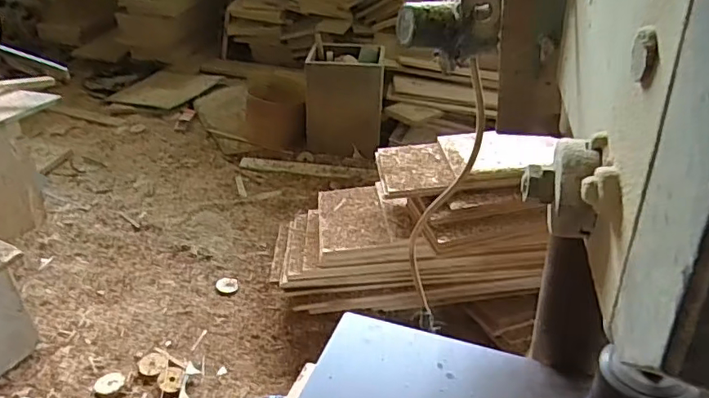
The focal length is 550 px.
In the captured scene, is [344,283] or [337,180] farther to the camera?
[337,180]

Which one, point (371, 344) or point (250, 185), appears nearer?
point (371, 344)

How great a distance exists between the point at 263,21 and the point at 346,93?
1.136m

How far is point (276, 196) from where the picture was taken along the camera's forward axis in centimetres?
167.5

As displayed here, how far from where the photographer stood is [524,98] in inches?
20.81

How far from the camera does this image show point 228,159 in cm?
186.1

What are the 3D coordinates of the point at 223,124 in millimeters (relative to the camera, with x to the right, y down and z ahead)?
(-486, -277, 2046)

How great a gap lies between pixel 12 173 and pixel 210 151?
63.1 centimetres

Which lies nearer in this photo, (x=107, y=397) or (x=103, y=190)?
(x=107, y=397)

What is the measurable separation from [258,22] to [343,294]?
6.148 feet

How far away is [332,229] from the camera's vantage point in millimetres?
1153

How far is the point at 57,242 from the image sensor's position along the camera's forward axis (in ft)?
4.832

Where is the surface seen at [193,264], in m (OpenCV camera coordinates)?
(-0.409, 0.167, 1.405)

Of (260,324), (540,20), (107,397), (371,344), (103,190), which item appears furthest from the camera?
(103,190)

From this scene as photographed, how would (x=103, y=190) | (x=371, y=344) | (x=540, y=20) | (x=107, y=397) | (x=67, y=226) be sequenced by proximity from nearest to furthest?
(x=540, y=20) < (x=371, y=344) < (x=107, y=397) < (x=67, y=226) < (x=103, y=190)

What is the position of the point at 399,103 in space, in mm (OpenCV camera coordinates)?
(147, -314, 1818)

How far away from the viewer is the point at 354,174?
180.8 centimetres

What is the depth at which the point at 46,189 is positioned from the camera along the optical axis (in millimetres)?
1693

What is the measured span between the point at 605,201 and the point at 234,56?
9.150ft

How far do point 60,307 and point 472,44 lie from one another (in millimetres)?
1118

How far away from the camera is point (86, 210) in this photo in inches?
62.87

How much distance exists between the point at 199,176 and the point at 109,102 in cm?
79.7

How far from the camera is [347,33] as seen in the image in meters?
2.532
